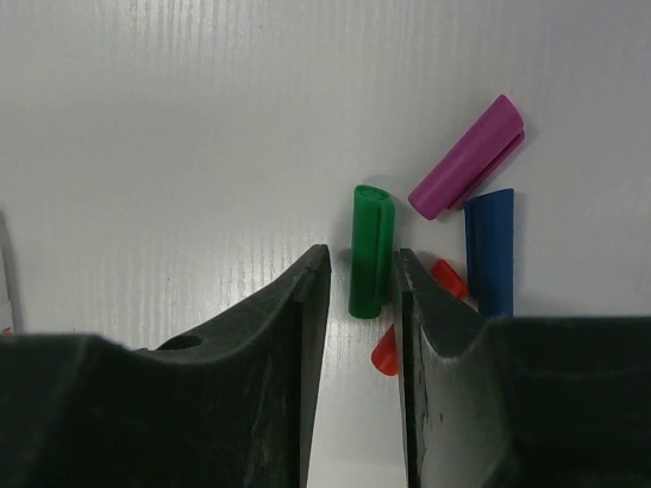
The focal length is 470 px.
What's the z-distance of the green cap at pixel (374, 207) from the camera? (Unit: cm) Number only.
14.2
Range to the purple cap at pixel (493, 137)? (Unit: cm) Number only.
13.5
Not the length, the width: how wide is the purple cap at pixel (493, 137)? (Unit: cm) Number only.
1.4
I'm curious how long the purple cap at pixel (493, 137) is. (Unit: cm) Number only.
4.1
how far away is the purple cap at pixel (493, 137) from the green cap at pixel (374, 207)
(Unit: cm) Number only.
4.1
